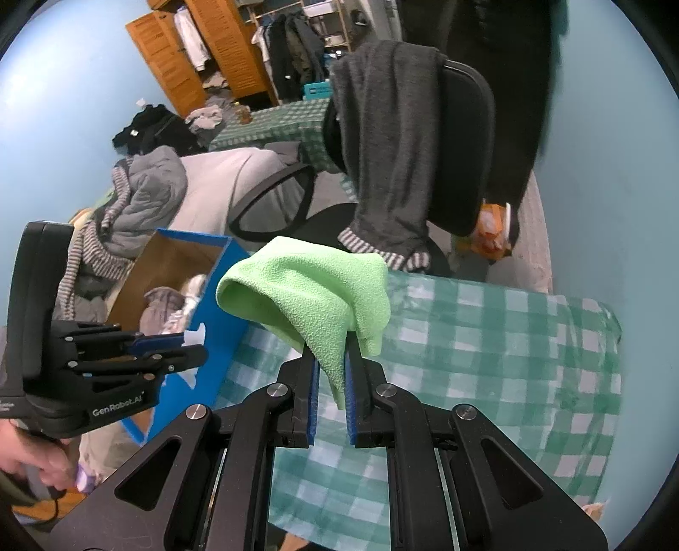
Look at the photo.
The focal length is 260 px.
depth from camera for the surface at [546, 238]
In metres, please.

0.60 metres

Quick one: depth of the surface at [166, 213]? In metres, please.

1.06 metres

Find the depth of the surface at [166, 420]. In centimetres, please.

24 centimetres

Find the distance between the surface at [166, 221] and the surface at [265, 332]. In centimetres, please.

103 centimetres

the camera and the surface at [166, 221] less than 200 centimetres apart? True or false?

true

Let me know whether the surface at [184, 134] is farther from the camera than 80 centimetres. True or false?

true

